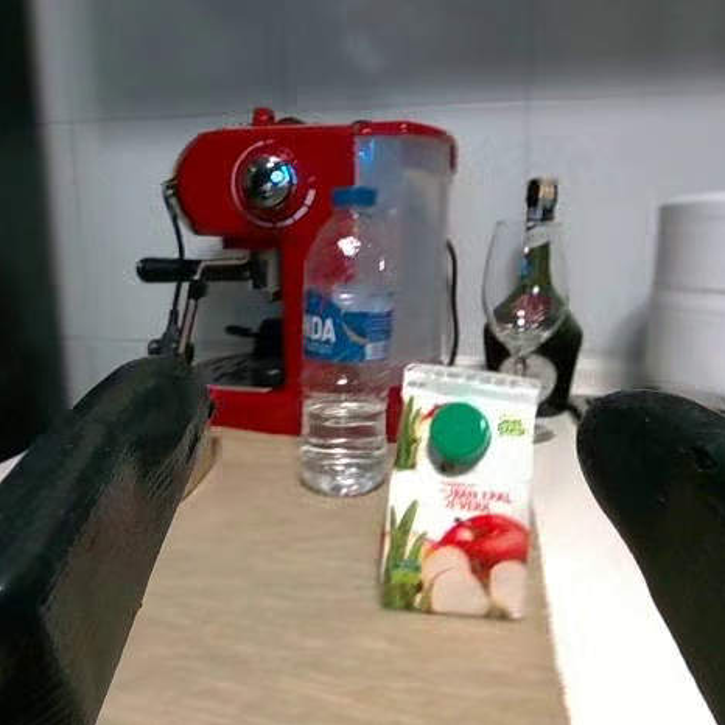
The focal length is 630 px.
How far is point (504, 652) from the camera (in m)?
0.27
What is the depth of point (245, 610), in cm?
30.6
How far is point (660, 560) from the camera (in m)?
0.08
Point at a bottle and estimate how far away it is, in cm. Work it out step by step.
Location: (349, 301)
Endpoints: (345, 495), (351, 187)
Apparent span = sqrt((351 - 345)**2 + (495 - 187)**2) = 308 px
Real span ~ 21.2 cm
Distance = focal length * real span / apparent span = 630 * 21.2 / 308 = 43.4 cm
